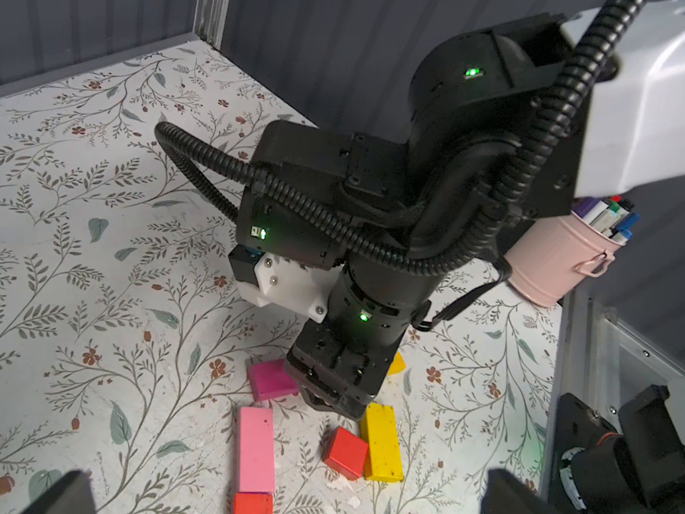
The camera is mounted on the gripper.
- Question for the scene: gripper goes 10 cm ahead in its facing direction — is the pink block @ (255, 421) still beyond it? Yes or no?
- yes
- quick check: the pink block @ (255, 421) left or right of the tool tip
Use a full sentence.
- The side of the gripper that the pink block @ (255, 421) is on is the left.
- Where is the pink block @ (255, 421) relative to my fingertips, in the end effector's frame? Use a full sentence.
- The hand-frame displacement from the fingertips to the pink block @ (255, 421) is 2.4 cm left, 17.4 cm down and 17.9 cm forward.
